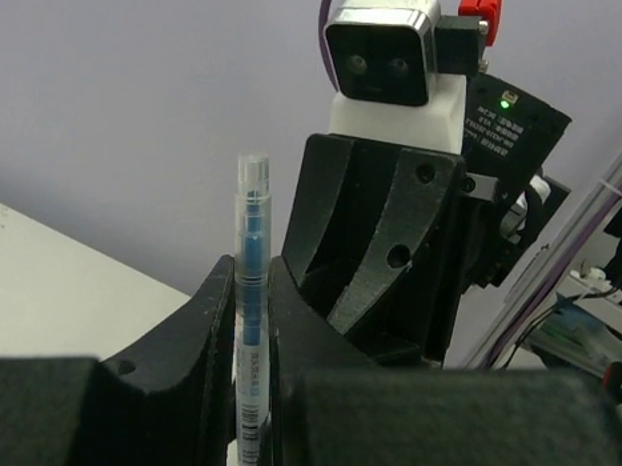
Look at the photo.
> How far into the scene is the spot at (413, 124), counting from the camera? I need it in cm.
21.9
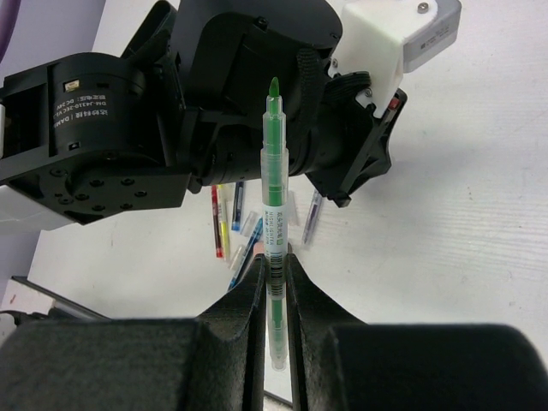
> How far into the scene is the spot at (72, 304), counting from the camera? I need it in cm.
59.5
